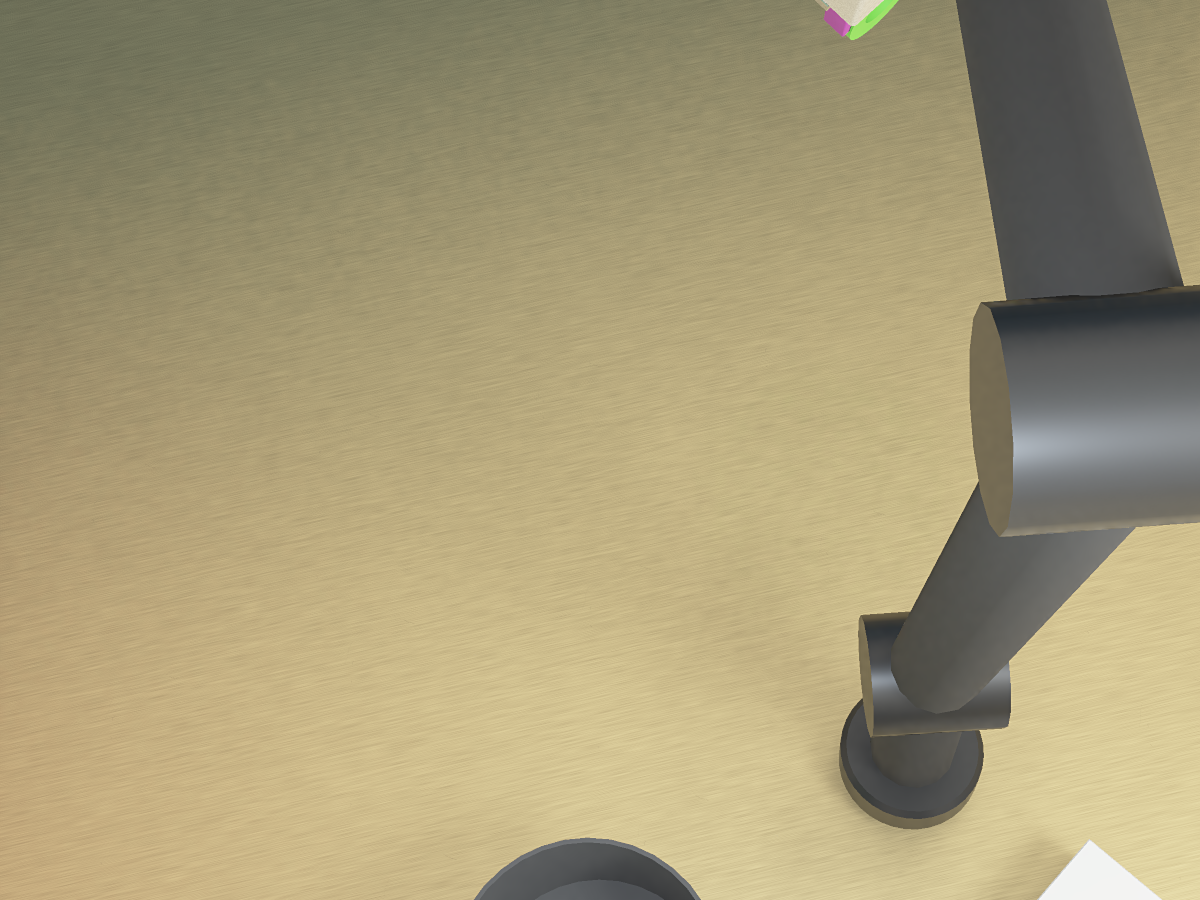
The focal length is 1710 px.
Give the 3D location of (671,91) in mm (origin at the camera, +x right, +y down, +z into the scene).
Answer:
(61, -308, 1469)

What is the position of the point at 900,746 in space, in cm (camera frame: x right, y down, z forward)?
(18.9, 18.7, 107.8)

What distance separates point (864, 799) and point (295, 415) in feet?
1.754

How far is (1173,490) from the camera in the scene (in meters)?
0.505

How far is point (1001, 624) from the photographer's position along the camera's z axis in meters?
0.730

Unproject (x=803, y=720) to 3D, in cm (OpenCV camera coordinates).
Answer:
(14.3, 19.1, 120.6)

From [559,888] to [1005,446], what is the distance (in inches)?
28.85

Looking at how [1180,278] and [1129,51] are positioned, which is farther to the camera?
[1129,51]

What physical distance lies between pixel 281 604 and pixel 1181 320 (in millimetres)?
891

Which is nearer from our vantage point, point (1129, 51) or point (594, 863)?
point (594, 863)

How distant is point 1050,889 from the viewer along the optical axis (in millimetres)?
1091

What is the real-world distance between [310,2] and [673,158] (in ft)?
1.241

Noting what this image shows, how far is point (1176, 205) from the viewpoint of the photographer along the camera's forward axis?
1.375m

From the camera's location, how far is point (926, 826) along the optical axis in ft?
3.796

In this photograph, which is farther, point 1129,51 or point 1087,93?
point 1129,51

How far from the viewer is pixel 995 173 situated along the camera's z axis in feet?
1.963

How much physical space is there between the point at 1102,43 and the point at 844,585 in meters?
0.678

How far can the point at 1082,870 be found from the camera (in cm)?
109.5

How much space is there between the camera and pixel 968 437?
129.6cm

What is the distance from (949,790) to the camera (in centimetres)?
114.0

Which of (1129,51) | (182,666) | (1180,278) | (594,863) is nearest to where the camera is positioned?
(1180,278)

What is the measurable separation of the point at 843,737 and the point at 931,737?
0.127m

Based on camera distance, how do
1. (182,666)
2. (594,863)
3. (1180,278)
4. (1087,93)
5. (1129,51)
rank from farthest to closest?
(1129,51) > (182,666) > (594,863) > (1087,93) > (1180,278)
